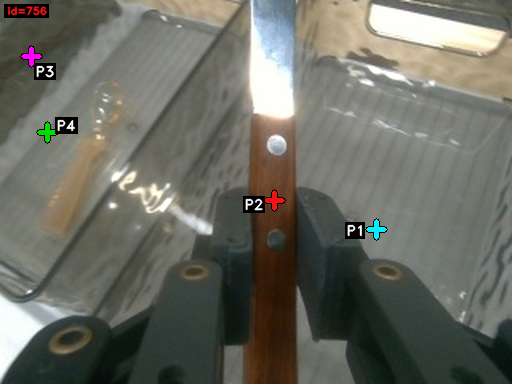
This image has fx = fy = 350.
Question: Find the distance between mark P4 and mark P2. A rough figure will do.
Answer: 11 inches

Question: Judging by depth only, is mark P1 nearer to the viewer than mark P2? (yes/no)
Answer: no

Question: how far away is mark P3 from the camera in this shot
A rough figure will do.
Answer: 11 inches

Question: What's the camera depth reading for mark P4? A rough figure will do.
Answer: 11 inches

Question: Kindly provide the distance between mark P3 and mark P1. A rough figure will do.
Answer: 11 inches

